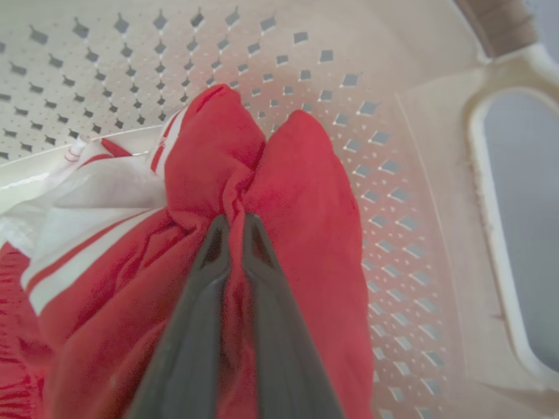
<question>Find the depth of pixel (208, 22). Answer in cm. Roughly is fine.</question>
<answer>~11 centimeters.</answer>
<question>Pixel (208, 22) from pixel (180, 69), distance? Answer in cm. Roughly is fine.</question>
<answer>~3 centimeters.</answer>
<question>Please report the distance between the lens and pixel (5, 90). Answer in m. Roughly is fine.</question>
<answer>~0.11 meters.</answer>
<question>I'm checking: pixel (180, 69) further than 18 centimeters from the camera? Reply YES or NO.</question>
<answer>NO.</answer>
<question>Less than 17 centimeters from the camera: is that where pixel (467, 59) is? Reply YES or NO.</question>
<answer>YES.</answer>
